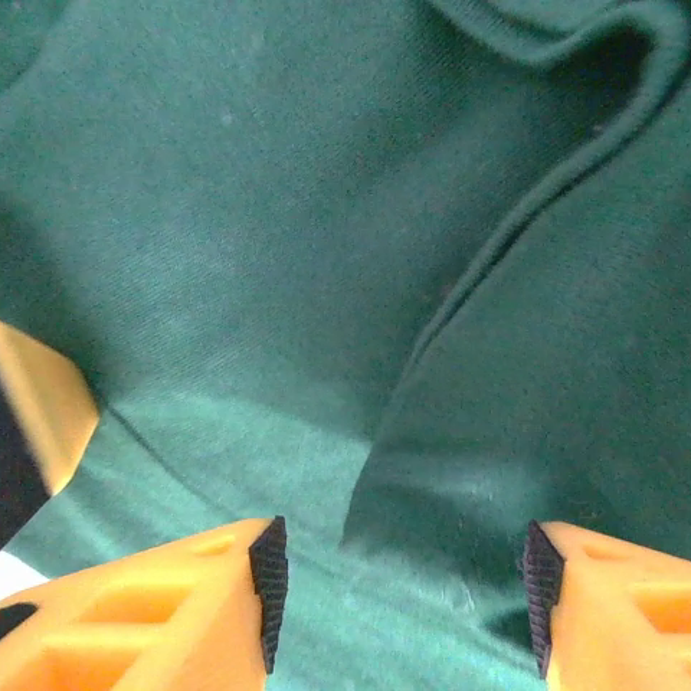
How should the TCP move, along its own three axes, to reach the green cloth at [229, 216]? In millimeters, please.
35 millimeters to the left, 45 millimeters up and 41 millimeters forward.
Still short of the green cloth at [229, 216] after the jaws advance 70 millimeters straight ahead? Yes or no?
No.
